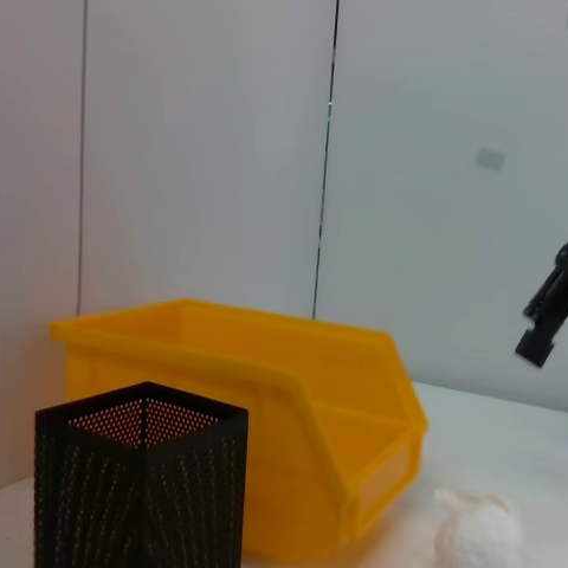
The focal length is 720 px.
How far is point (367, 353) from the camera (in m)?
0.507
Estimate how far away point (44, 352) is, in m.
0.516
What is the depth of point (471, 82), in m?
0.794
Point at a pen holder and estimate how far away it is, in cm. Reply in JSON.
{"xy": [142, 485], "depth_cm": 29.8}
